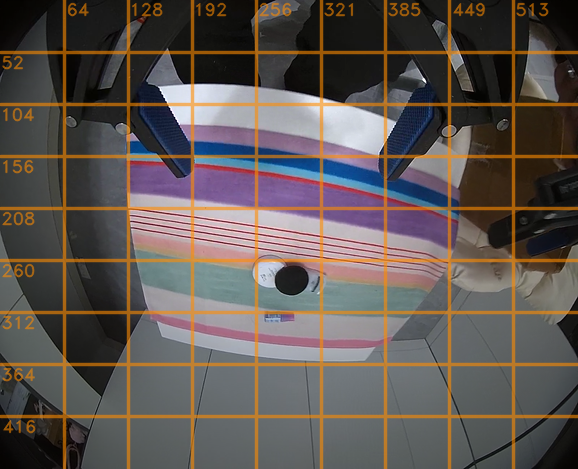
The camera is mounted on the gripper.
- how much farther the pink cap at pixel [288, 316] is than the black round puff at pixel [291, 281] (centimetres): 6
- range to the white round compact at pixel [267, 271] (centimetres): 35
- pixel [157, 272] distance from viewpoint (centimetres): 37
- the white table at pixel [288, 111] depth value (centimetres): 26
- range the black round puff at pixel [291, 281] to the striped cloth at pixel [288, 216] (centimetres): 10
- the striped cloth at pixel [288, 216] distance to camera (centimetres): 33
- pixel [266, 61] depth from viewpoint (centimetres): 57
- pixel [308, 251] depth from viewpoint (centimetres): 36
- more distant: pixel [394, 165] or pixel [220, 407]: pixel [220, 407]
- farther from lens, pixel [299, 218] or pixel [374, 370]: pixel [374, 370]
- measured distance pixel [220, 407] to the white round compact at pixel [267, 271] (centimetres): 77
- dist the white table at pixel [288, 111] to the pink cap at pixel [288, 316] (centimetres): 35
